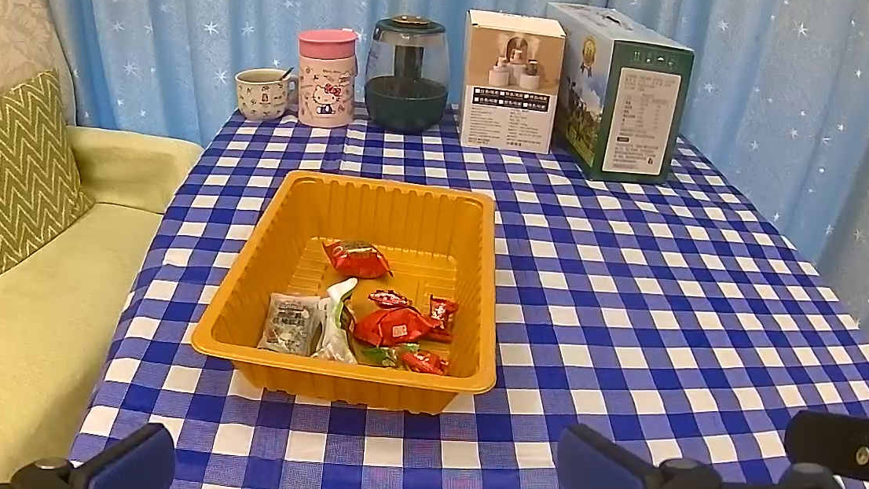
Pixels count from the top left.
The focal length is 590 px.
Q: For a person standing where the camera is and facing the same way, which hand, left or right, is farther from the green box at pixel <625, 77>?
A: left
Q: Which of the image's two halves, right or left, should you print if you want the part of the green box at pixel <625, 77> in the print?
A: right
